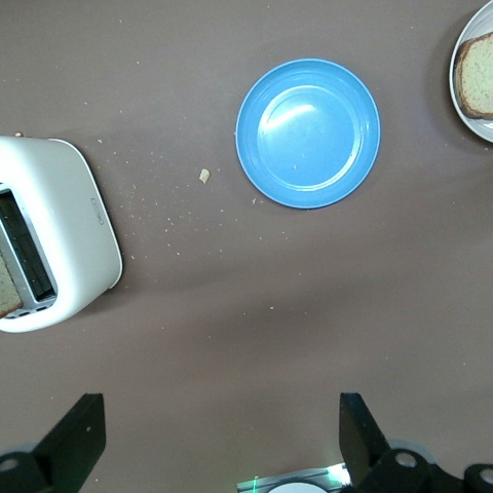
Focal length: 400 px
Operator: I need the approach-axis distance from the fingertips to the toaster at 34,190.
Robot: 27.6 centimeters.
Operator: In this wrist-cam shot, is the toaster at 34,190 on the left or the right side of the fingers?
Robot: Left.
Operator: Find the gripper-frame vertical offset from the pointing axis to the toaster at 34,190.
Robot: 10.4 centimeters up.
